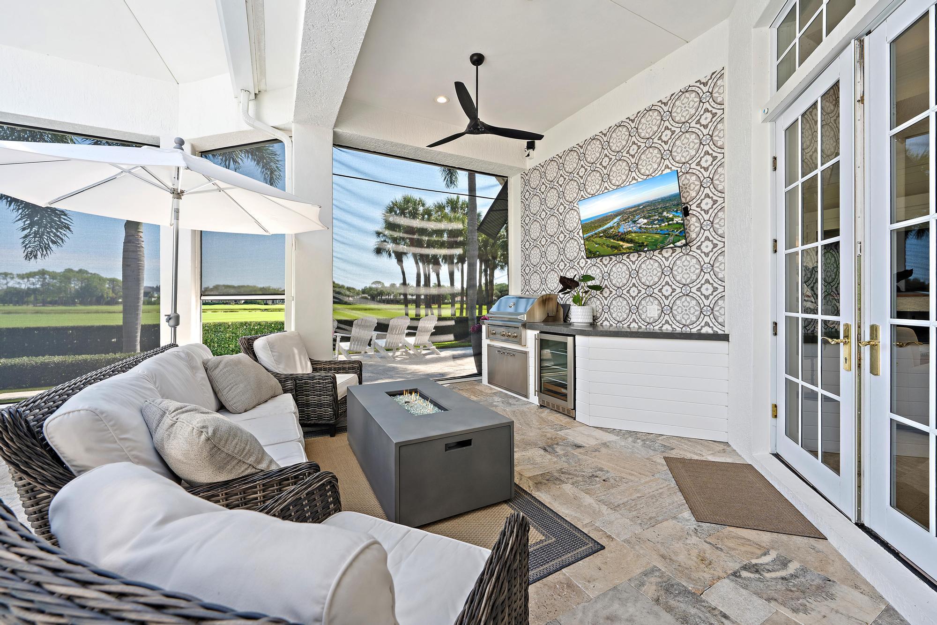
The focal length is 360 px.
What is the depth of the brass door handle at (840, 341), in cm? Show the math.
Edge pixels: (847, 322), (847, 370)
Physical size ~ 26.1 cm
Size in the image = 370 - 322 = 48 px
Depth = focal length * physical size / size in the image = 360 * 26.1 / 48 = 195.8 cm
